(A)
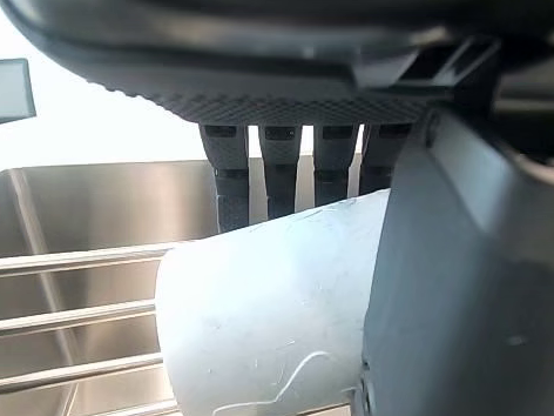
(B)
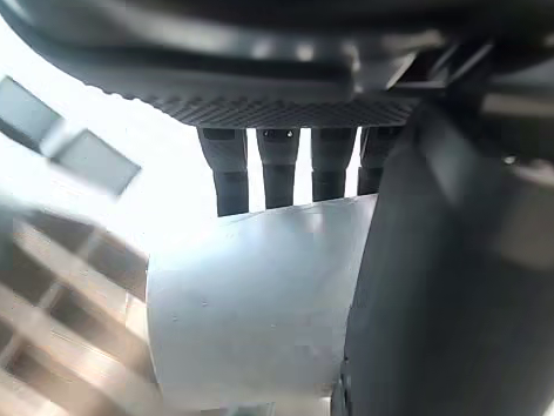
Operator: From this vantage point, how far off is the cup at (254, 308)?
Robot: Depth: 9.2 cm.
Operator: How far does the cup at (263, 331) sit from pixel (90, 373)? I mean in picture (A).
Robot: Straight line: 9.1 cm.
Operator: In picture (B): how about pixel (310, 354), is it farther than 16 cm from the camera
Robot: No.
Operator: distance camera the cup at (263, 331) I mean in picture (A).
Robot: About 8.6 cm from the camera.
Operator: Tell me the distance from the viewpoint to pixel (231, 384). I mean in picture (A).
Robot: Looks like 8.6 cm.
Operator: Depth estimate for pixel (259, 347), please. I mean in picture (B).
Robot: It's about 9.1 cm away.
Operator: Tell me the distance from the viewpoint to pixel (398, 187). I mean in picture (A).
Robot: 6.4 cm.
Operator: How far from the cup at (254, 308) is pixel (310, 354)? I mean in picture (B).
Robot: It comes to 1.9 cm.
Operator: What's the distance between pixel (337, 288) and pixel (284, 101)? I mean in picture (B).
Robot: 5.0 cm
